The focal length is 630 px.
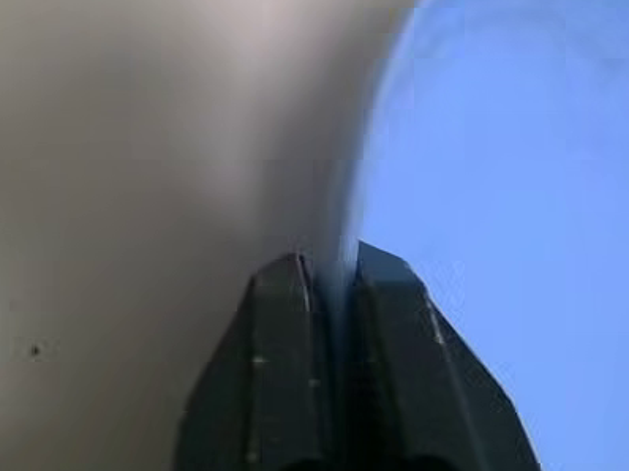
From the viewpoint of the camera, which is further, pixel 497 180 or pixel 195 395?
pixel 497 180

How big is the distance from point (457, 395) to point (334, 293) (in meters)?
0.02

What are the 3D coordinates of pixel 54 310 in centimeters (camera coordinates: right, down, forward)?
(-3.8, 1.1, 8.9)

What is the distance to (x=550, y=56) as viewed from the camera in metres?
0.16

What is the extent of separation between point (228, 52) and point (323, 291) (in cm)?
6.4

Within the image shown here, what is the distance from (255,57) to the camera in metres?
0.13

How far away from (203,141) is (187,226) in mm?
18

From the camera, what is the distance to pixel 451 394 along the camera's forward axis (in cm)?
6.6

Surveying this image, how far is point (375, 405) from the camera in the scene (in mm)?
66

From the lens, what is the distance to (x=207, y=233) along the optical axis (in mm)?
109

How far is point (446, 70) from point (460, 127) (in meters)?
0.01

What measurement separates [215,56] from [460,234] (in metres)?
0.06

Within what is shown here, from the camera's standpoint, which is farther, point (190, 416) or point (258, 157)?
point (258, 157)

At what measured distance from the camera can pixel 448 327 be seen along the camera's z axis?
75mm

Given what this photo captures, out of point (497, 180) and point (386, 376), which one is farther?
point (497, 180)

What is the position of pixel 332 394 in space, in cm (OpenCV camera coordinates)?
(0.2, 1.8, 7.2)

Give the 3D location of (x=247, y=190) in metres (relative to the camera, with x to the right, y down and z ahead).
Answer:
(-0.013, -0.008, 0.118)

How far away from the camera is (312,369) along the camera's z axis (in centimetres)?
6.7

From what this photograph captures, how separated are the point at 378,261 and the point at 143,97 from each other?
55mm

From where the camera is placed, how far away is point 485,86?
0.476 ft

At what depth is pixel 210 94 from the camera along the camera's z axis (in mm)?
119
